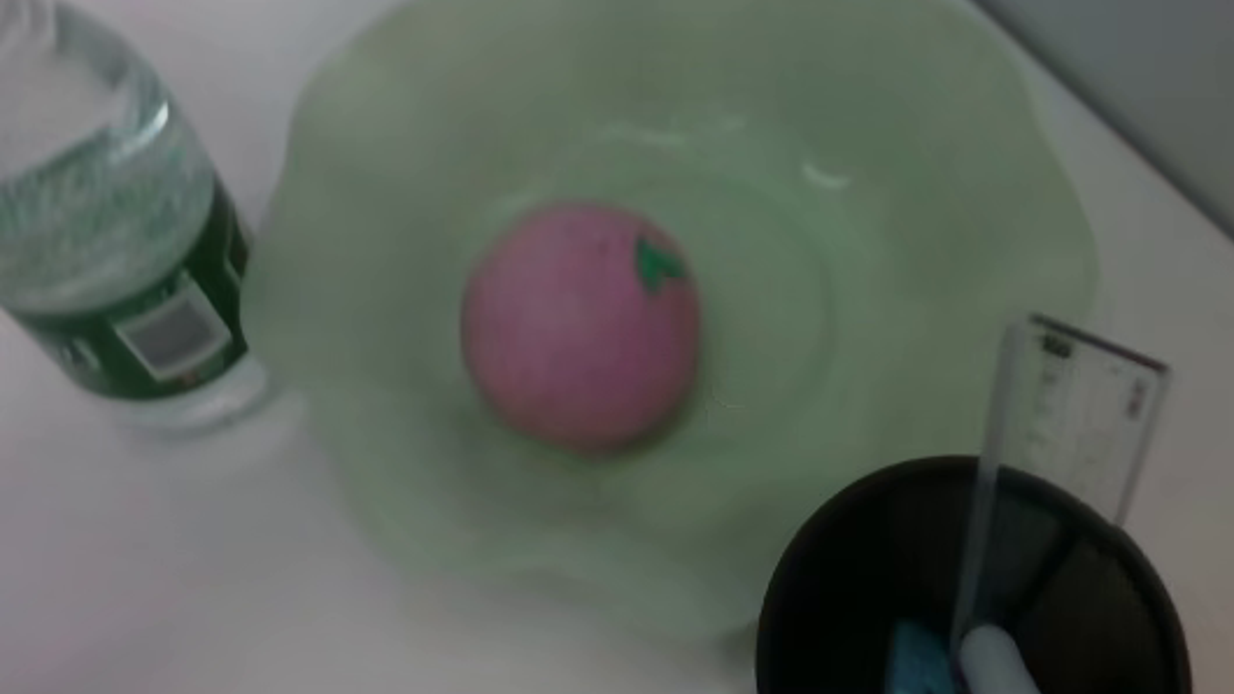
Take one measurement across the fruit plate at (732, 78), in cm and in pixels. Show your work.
True span ≈ 21.3 cm
Edges: (346, 488), (968, 14)
Span in the image = √((968 - 346)² + (488 - 14)²) = 782 px
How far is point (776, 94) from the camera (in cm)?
43.4
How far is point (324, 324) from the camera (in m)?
0.364
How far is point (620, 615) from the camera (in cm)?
35.9
